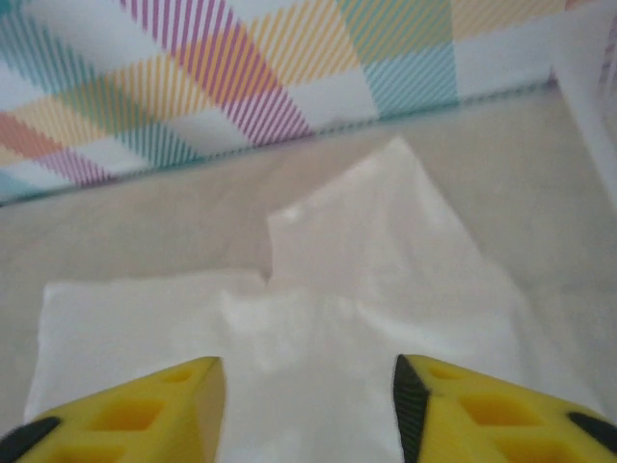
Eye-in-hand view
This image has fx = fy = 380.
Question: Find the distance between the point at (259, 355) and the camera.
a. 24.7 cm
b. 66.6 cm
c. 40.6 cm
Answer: c.

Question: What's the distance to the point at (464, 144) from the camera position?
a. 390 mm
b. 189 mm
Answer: a.

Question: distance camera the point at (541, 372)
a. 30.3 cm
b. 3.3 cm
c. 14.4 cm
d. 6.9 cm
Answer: a.

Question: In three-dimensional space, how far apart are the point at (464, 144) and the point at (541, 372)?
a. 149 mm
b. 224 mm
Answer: b.

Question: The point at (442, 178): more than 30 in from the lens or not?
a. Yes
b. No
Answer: b.

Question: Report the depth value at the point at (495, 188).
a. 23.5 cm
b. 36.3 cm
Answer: b.

